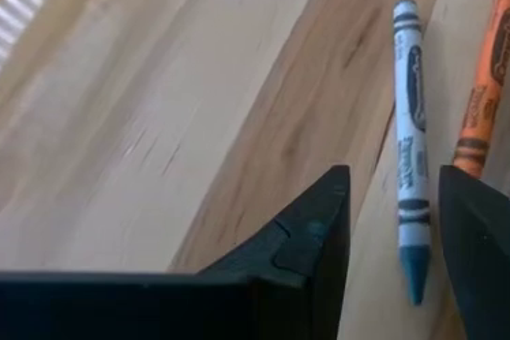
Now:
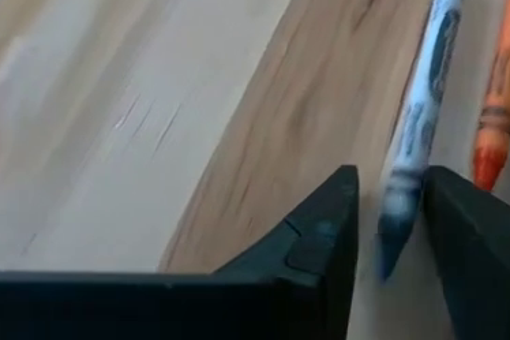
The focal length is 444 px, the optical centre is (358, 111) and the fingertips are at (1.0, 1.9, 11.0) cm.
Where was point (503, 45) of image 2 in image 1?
[479, 81]
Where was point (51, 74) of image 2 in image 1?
[69, 105]
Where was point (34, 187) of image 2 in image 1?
[53, 207]
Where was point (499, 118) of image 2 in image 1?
[473, 149]
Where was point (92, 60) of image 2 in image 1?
[106, 92]
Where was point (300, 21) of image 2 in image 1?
[295, 58]
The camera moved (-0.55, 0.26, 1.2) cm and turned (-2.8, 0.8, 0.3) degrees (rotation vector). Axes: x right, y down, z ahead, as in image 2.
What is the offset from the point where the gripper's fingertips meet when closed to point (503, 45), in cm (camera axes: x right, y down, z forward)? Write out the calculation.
Match in image 1: (479, 81)
Lens distortion: small
With the camera's turn undone = (479, 81) rotated by (2.8, -0.8, -0.3) degrees = (473, 59)
Shift in x = 473 - 503 = -30 px
Pixels from centre = 473 - 358 = 115 px
Depth = (focal length * move right - pixels from centre * move ahead) / shift = (444 * (-0.55) - 115 * 1.2) / (-30) = (-244.2 - 138) / (-30) = -382.2 / (-30) = 12.7 cm
Right of the camera = (x - centre x) * depth / focal length = (503 - 358) * 12.7 / 444 = 4.1 cm
Down from the camera = (y - centre y) * depth / focal length = (45 - 111) * 12.7 / 444 = -1.9 cm
Offset = (right, down, depth) - fingertips = (4.1, -1.9, 12.7) - (1.0, 1.9, 11.0) = (3.1, -3.8, 1.7) cm
Is that point where the fingertips would close? no
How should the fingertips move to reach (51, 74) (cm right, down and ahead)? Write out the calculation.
Match in image 1: (69, 105)
Lens distortion: small
With the camera's turn undone = (69, 105) rotated by (2.8, -0.8, -0.3) degrees = (59, 85)
Shift in y = 85 - 74 = 11 px
Pixels from centre = 85 - 111 = -26 px
Depth = (focal length * move down - pixels from centre * move ahead) / shift = (444 * 0.26 - (-26) * 1.2) / 11 = (115.44 - (-31.2)) / 11 = 146.64 / 11 = 13.3 cm
Right of the camera = (x - centre x) * depth / focal length = (51 - 358) * 13.3 / 444 = -9.2 cm
Down from the camera = (y - centre y) * depth / focal length = (74 - 111) * 13.3 / 444 = -1.1 cm
Offset = (right, down, depth) - fingertips = (-9.2, -1.1, 13.3) - (1.0, 1.9, 11.0) = (-10.2, -3.0, 2.3) cm
Is that point where the fingertips would close? no
